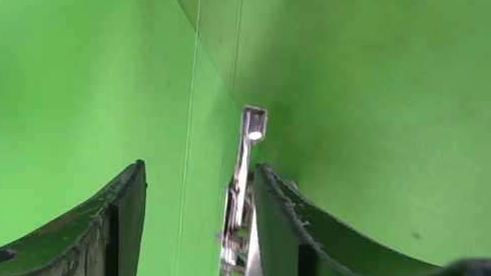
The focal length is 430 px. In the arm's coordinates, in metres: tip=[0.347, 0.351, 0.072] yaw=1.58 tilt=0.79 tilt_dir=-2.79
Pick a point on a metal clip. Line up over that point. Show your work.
Metal clip: at (237, 268)
Where the gripper would land: (235, 143)
Gap right in the picture ≈ 0.003 m
Gap up in the picture ≈ -0.057 m
Picture right, in the arm's axes = (cos(yaw), sin(yaw)) = (cos(1.58), sin(1.58)) = (-0.009, 1.000)
Picture up, in the arm's axes = (-sin(yaw), cos(yaw)) = (-1.000, -0.009)
Move = gap right · picture right + gap up · picture up = 0.003 · (-0.009, 1.000) + (-0.057) · (-1.000, -0.009) = (0.057, 0.004) m
New position = tip + move = (0.347, 0.351) + (0.057, 0.004) = (0.404, 0.355) m
Distance to move = √(0.057² + 0.004²) = 0.057 m
Already lined up (within 0.02 m)? 0.057 ≥ 0.02, so no
